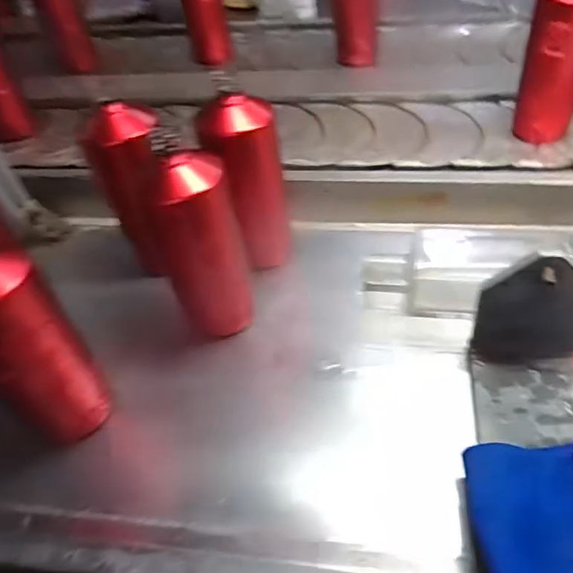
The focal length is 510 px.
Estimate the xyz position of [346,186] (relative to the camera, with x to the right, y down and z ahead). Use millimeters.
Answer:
(81, -133, 680)

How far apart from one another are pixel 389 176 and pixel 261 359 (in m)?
0.291

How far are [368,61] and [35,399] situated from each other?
0.760 meters

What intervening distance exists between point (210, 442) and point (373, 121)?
507 mm

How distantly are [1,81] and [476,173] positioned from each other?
0.747 m

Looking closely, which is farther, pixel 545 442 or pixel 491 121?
pixel 491 121

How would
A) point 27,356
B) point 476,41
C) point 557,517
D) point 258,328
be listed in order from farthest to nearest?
point 476,41, point 258,328, point 27,356, point 557,517

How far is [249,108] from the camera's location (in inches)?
20.32

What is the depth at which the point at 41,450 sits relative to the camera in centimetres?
46.0

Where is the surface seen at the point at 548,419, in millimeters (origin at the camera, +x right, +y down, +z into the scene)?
(221, 112, 412)

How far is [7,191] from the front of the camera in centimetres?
69.0

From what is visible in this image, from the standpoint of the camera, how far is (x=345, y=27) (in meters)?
0.884

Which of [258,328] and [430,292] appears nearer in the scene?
[430,292]

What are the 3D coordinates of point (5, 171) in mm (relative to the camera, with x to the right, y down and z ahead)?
(-354, -145, 689)

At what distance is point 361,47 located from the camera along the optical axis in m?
0.897

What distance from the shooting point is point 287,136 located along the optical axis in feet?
2.557

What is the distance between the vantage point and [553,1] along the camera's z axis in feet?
1.900

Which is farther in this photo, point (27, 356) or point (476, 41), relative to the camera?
point (476, 41)

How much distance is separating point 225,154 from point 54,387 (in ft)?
0.865

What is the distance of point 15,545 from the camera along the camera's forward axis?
404mm

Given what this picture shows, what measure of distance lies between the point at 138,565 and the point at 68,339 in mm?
187

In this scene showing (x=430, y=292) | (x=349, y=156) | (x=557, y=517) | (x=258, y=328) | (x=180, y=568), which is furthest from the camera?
(x=349, y=156)

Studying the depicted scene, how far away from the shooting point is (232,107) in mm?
522
